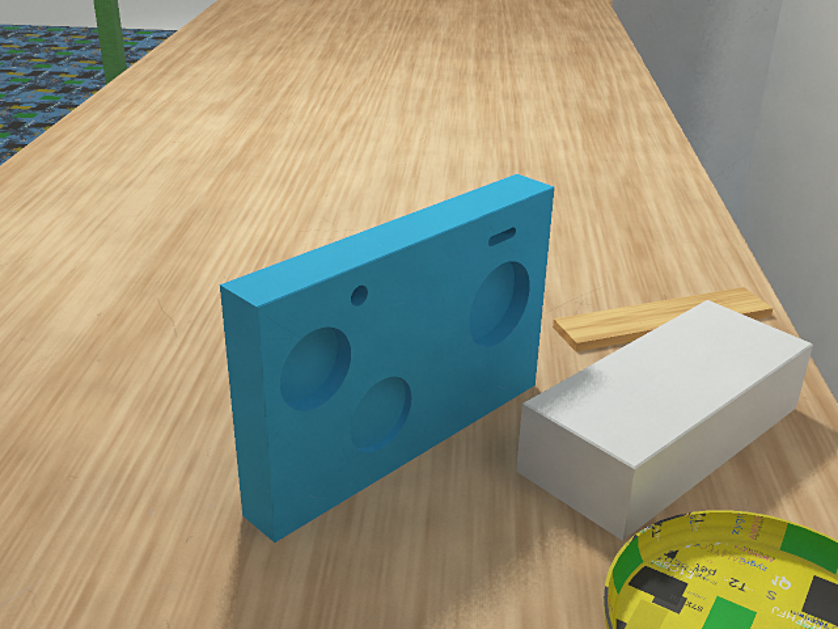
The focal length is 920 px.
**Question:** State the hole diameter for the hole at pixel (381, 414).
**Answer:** 37 mm

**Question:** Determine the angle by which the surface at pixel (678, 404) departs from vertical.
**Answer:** 90°

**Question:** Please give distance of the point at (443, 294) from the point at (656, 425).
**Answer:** 109 mm

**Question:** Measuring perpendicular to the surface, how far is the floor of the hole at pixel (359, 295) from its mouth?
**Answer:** 6 mm

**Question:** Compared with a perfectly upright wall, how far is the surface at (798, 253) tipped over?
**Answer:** 0°

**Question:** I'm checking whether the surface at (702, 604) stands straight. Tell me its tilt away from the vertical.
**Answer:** 90°

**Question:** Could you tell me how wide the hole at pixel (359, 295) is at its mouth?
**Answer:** 9 mm

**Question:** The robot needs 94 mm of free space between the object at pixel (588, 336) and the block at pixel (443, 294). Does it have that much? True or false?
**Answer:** false

